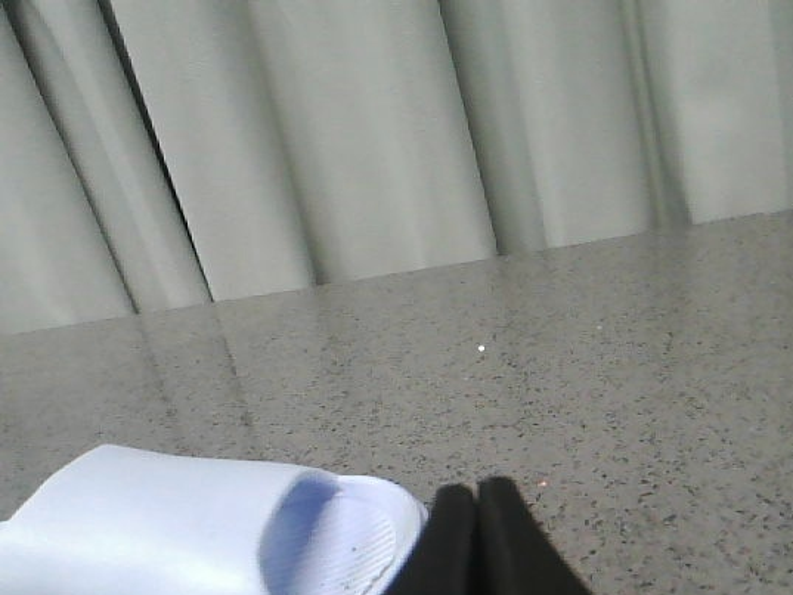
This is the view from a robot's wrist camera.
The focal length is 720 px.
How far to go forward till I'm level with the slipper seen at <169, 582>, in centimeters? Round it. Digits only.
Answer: 8
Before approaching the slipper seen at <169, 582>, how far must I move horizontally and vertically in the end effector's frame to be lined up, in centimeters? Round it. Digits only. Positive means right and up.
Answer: (-9, -7)
